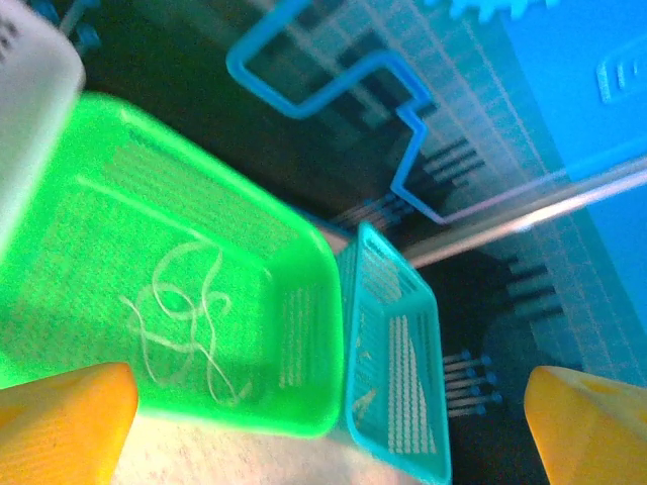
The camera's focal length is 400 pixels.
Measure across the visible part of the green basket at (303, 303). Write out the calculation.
Actual size: about 35.5 cm
Edge pixels: (17, 234), (340, 291)
Size in the image = sqrt((340 - 17)^2 + (291 - 234)^2) = 328 px
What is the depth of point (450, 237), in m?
0.912
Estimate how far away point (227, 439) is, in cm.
43.2
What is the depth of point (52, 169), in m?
0.355
